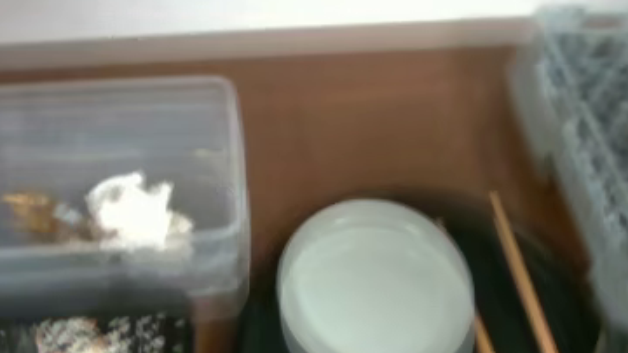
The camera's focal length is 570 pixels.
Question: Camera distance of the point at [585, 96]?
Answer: 716 mm.

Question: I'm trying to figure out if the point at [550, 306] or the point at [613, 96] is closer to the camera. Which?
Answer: The point at [550, 306].

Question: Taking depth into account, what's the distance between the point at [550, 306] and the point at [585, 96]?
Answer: 299 mm.

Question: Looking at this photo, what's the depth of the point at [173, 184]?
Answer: 627 mm.

